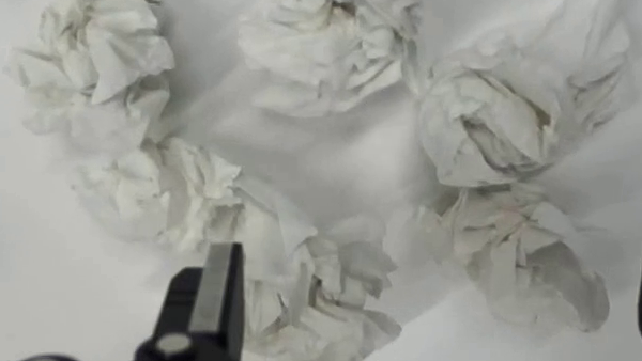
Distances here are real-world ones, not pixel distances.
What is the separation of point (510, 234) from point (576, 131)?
1.61 inches

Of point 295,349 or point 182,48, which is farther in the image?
point 295,349

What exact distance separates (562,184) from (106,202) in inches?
6.03

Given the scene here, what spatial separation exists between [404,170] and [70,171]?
110mm

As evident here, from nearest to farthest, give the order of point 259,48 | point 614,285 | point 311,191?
point 259,48 < point 311,191 < point 614,285

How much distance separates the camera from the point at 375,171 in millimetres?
246

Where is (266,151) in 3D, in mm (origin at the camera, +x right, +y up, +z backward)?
(-18, 10, -237)

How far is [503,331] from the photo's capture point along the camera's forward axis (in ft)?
0.952

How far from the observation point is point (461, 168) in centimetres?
21.9

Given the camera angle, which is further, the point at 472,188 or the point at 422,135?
the point at 472,188

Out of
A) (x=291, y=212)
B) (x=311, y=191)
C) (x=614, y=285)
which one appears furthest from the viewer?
(x=614, y=285)

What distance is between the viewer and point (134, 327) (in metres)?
0.268

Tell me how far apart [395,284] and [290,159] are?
0.067m

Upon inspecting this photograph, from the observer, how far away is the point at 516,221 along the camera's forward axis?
0.824 feet

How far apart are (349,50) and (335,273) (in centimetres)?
7.7

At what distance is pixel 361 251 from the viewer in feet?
0.779

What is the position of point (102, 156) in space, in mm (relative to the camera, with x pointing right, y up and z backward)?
(-69, 8, -230)

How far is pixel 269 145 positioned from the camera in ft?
0.776

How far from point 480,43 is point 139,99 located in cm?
10.3

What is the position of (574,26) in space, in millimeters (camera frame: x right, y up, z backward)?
(77, 47, -225)

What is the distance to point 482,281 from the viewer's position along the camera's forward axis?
0.255m

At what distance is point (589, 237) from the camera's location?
0.271 meters

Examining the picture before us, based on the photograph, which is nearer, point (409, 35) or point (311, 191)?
point (409, 35)
